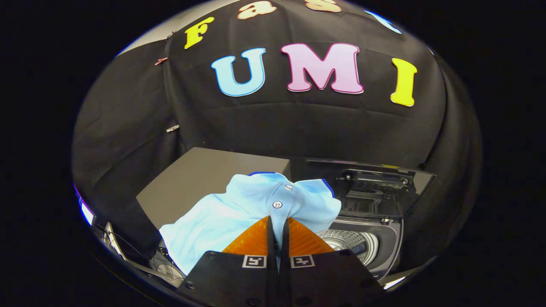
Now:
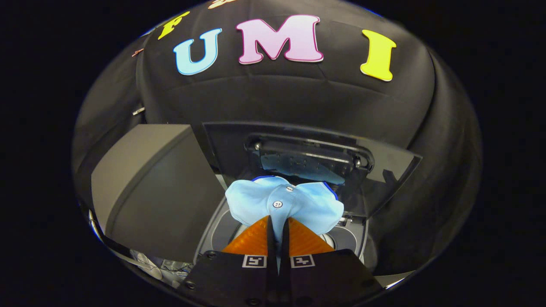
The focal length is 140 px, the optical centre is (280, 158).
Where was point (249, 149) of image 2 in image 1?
[339, 179]
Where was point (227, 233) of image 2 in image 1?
hidden
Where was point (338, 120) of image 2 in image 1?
[372, 143]
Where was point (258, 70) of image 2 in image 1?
[305, 98]
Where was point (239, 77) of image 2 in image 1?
[287, 104]
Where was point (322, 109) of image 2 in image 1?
[360, 135]
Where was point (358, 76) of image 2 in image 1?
[389, 105]
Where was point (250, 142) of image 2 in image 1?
[342, 174]
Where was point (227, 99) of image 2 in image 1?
[275, 124]
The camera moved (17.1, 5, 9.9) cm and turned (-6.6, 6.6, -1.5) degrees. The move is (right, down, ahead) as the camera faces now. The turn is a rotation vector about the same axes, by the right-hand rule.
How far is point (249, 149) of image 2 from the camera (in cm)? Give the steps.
In image 1: (339, 179)
Lens distortion: too large to triangulate
Estimated depth: about 25.3 cm
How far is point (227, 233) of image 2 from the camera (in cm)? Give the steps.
In image 1: hidden, so can't triangulate
Estimated depth: about 29.9 cm
